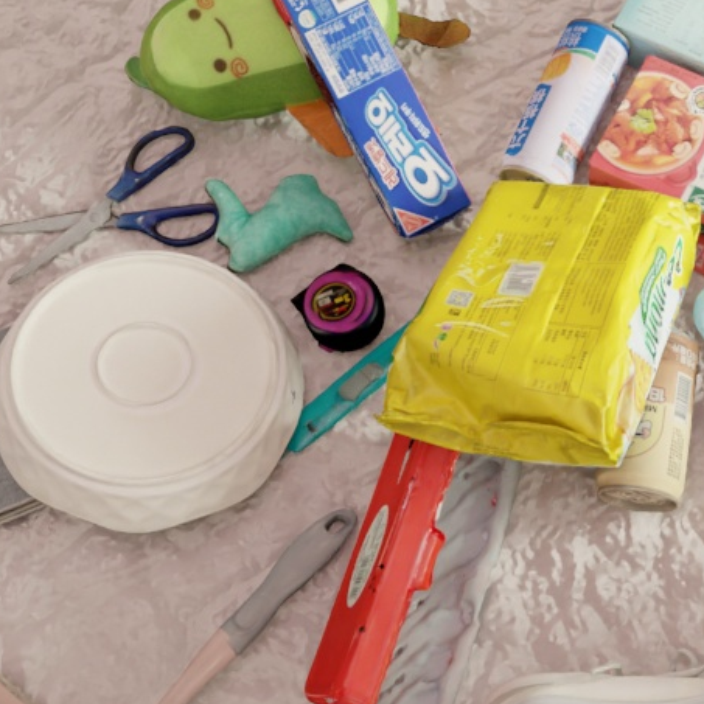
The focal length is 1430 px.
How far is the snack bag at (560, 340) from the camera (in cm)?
91.9
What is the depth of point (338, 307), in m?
0.978
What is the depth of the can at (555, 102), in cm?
104.3
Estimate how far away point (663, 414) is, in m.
0.923
